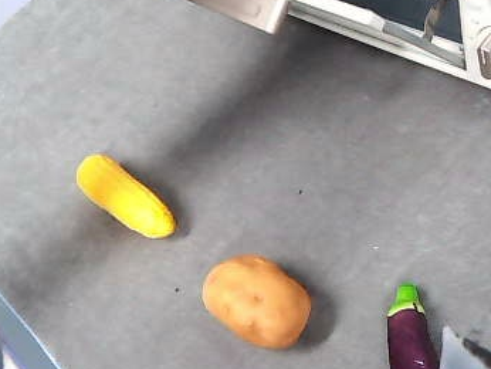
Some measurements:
How far ahead along the tool axis is the tan potato located at [250, 293] from the TCP? Answer in inches. Leave out the unit. 12.0
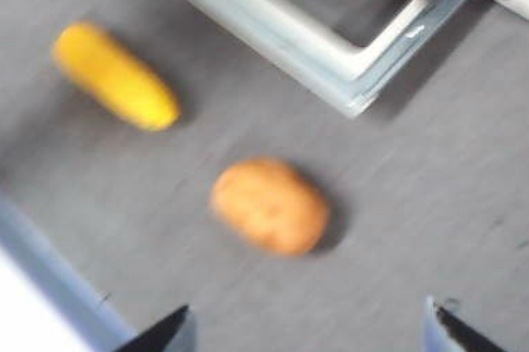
How far ahead along the tool axis is the tan potato located at [263, 198] from the TCP? Answer in inches. Leave out the unit. 12.1
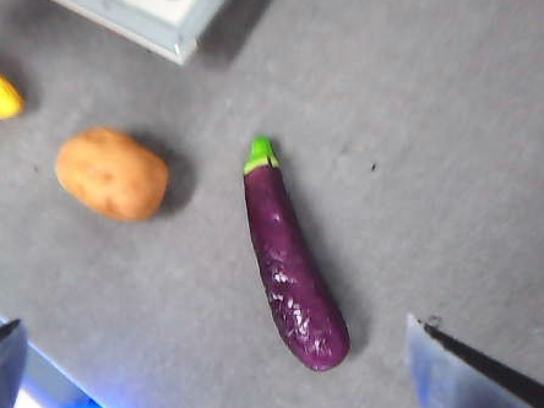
How far ahead along the tool axis is the tan potato located at [107, 168] from the TCP? Answer in inches. Leave out the unit. 10.4
